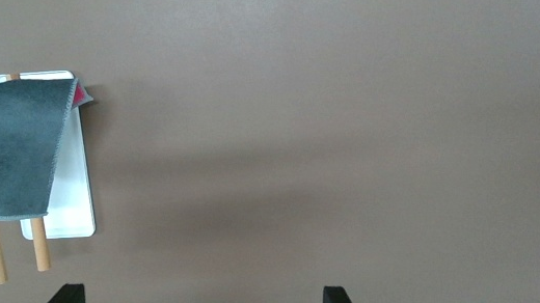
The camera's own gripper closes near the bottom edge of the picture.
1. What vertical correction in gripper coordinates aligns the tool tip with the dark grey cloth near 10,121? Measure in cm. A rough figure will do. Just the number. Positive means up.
6
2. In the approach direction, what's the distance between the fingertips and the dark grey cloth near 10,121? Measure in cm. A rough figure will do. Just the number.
28
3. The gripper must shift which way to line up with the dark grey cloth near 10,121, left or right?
left
